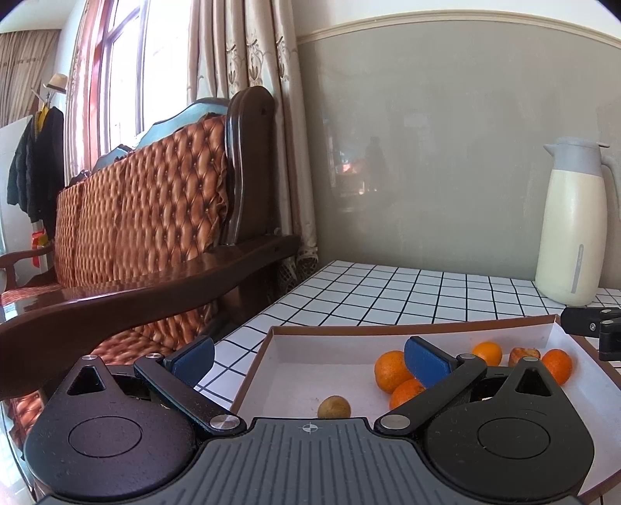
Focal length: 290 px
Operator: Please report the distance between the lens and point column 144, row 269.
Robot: 65.1 cm
